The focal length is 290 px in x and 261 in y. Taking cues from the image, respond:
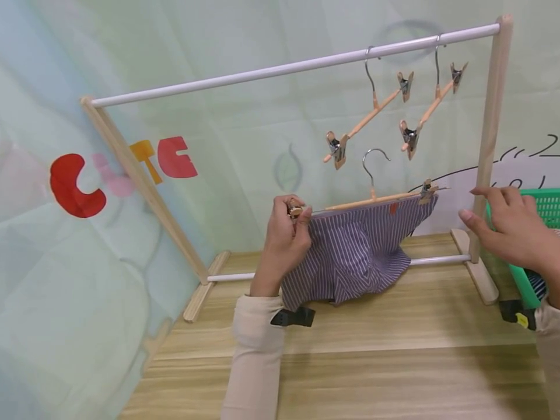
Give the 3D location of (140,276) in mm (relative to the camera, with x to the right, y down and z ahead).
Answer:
(-241, 130, 552)

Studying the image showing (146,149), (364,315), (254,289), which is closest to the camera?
(254,289)

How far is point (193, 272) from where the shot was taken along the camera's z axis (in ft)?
2.21

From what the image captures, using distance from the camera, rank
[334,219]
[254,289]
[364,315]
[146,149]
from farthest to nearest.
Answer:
[146,149] > [364,315] > [334,219] > [254,289]

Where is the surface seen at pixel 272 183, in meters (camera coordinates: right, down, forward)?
(-0.014, -0.065, 0.634)

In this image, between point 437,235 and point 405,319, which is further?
point 437,235

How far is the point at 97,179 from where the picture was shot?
50.4 centimetres

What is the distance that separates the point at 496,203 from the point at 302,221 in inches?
10.10

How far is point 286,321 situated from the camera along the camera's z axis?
379 millimetres

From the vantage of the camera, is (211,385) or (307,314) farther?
(211,385)

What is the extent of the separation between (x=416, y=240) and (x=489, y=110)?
35.6cm

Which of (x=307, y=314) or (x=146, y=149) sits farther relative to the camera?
(x=146, y=149)

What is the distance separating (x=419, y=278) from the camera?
0.54m

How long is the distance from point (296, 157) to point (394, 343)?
425 millimetres

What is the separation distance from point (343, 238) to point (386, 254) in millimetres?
149

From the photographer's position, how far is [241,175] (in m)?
0.64

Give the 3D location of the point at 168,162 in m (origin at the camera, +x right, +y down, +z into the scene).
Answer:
(-0.229, -0.111, 0.650)

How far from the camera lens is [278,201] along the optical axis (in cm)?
40.9

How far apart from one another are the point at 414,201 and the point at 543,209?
1.081ft

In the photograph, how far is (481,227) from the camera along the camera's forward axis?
323mm

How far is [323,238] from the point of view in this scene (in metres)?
0.46

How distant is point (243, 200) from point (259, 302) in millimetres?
341

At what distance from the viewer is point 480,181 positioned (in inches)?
16.73
